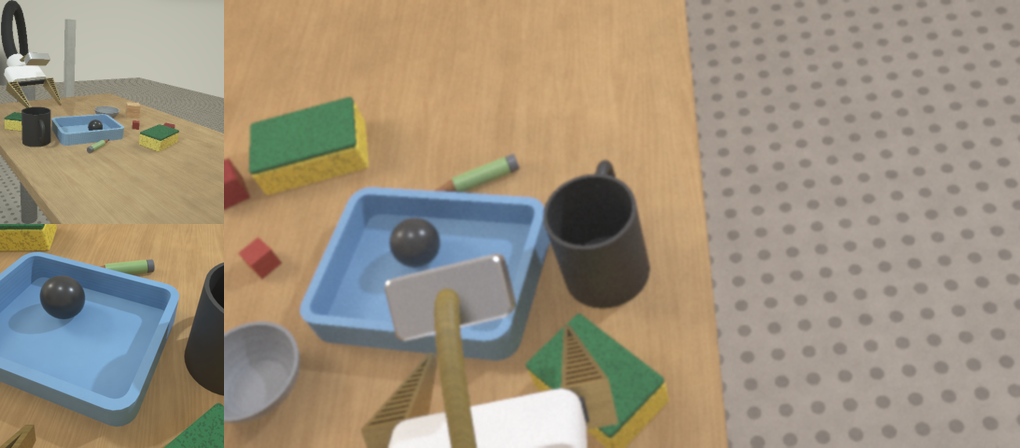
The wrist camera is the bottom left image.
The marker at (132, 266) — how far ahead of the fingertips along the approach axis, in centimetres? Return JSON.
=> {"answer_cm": 20.4}
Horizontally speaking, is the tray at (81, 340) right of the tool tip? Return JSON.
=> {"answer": false}
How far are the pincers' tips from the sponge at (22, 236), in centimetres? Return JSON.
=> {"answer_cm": 30.3}
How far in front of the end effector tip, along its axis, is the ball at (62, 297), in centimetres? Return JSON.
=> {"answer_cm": 11.9}
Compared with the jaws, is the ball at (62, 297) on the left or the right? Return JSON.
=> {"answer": "left"}
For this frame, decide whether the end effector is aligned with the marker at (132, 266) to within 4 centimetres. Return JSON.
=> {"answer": false}
